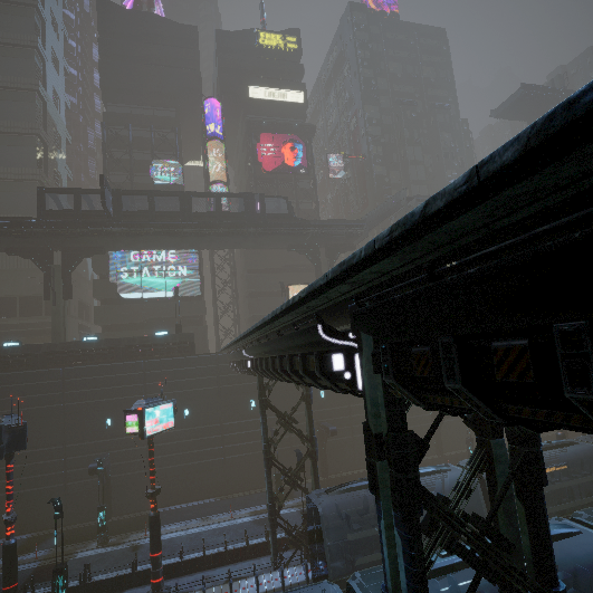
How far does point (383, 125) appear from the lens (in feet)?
180

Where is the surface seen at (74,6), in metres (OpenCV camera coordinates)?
(-44.08, -57.24, 73.56)

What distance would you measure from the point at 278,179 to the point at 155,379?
31593 millimetres

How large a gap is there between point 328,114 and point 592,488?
62696 millimetres

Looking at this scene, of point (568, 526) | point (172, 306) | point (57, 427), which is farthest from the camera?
point (172, 306)

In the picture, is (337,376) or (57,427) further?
(57,427)

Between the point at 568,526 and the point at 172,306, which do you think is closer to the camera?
the point at 568,526

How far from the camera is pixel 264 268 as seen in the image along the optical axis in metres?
46.5

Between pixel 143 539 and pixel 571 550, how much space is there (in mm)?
23718

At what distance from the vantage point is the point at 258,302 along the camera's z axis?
44075mm

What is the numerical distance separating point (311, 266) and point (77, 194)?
2728cm

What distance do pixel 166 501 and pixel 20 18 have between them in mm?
61675

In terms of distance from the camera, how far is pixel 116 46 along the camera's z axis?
1786 inches

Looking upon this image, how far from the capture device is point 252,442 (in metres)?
30.6

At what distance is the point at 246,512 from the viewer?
25747 mm

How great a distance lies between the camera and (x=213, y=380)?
30.8 m

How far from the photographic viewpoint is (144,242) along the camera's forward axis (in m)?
34.4

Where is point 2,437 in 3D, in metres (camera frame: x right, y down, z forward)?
(-12.96, 6.23, 15.32)

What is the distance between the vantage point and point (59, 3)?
5767 centimetres

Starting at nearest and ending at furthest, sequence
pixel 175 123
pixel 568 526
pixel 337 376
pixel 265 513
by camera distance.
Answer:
1. pixel 337 376
2. pixel 568 526
3. pixel 265 513
4. pixel 175 123

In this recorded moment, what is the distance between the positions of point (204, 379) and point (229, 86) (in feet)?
128

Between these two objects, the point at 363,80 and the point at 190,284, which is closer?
the point at 190,284

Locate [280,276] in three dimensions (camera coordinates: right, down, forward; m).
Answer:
(-2.03, -2.43, 45.46)
